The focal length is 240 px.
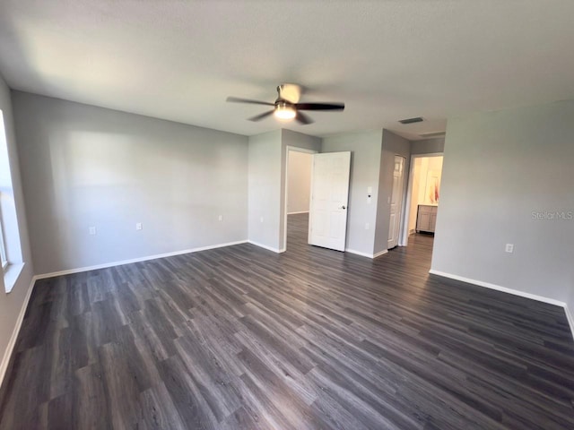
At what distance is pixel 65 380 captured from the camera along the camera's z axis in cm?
171

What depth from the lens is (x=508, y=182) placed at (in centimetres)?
322

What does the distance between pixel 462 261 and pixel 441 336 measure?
1.82 metres

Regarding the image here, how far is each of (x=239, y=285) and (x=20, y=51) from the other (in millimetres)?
3111

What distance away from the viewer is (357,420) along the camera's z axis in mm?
1478

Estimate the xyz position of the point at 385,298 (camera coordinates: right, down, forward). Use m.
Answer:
(1.24, 1.06, 3.04)

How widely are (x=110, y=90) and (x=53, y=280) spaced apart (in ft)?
8.71

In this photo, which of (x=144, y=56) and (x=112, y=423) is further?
(x=144, y=56)

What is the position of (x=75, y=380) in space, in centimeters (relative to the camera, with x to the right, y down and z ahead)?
(-151, 118, 171)

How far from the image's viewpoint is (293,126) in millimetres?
4422

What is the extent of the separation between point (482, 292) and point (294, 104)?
350 centimetres

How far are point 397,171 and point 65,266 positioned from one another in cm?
604

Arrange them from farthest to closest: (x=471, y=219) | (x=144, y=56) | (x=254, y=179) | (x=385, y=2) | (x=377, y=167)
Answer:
(x=254, y=179) > (x=377, y=167) > (x=471, y=219) > (x=144, y=56) > (x=385, y=2)

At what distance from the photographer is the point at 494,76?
86.6 inches

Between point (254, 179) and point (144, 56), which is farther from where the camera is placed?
point (254, 179)

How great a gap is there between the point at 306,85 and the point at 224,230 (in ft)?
11.9

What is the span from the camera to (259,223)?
5.36 metres

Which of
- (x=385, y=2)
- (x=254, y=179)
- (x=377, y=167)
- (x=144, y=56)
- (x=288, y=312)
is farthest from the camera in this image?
(x=254, y=179)

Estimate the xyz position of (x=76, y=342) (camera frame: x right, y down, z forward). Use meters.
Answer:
(-1.84, 1.12, 2.10)

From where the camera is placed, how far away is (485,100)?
2828 millimetres

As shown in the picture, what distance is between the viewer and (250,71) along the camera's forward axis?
87.6 inches

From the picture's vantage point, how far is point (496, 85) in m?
2.39

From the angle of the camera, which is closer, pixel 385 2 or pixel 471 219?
pixel 385 2
